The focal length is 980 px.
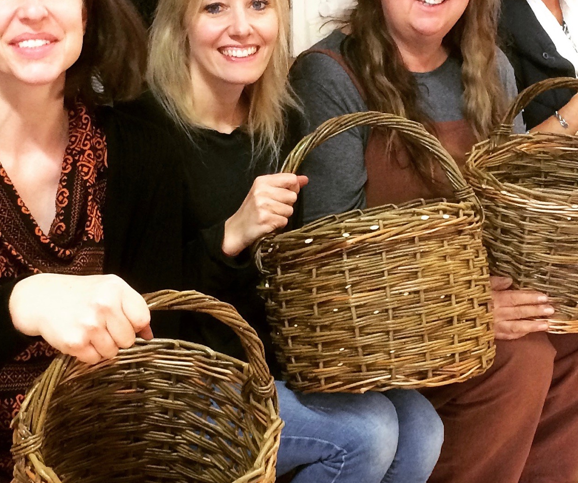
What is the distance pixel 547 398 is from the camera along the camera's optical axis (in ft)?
5.95

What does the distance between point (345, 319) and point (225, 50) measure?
50cm

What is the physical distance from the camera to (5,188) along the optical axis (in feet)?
3.99

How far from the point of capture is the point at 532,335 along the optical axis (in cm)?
165

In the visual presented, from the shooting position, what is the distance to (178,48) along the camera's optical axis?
156 centimetres

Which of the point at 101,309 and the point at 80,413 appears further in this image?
the point at 80,413

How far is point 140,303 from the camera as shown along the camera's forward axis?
96 centimetres

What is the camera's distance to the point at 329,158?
162cm

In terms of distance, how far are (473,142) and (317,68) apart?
1.10ft

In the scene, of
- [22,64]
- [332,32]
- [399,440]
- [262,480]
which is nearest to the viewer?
[262,480]

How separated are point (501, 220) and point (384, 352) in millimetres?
364

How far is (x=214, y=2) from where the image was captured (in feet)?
5.04

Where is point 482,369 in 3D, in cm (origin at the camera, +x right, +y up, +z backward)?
(27, -18, -137)

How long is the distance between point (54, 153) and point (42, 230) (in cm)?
11

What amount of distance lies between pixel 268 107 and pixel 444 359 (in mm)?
527

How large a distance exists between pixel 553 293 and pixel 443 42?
0.56 meters

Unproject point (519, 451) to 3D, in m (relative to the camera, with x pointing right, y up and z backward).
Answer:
(0.39, -0.36, -1.68)

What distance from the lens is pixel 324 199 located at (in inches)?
63.9

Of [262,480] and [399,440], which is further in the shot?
[399,440]

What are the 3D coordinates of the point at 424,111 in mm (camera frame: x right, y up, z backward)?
(243, 234, -1766)

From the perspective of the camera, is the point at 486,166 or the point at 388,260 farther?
the point at 486,166

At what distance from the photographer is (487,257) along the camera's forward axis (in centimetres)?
158

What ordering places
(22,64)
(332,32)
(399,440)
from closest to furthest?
(22,64), (399,440), (332,32)
